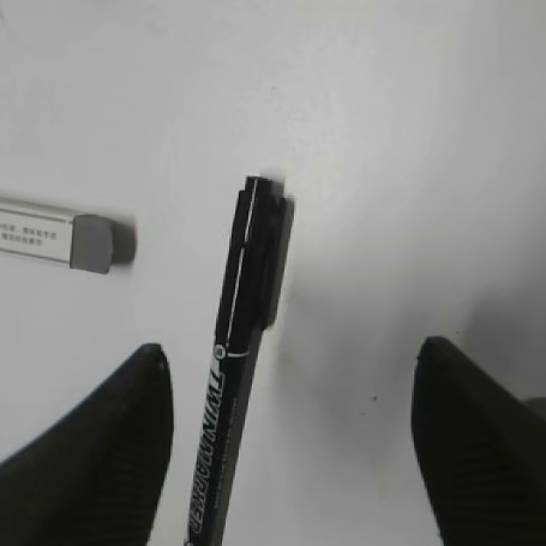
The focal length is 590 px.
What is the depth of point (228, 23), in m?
0.156
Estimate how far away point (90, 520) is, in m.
0.077
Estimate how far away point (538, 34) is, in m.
0.140
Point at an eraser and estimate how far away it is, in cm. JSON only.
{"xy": [28, 227], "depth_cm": 16.7}
